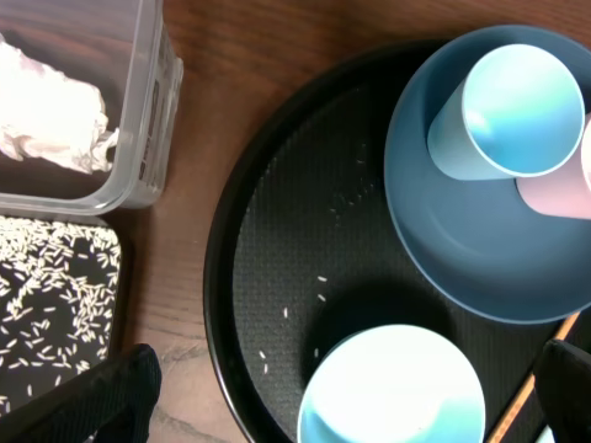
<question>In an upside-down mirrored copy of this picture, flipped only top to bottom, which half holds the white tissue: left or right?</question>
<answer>Left</answer>
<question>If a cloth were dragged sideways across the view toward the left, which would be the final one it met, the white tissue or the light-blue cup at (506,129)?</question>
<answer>The white tissue</answer>
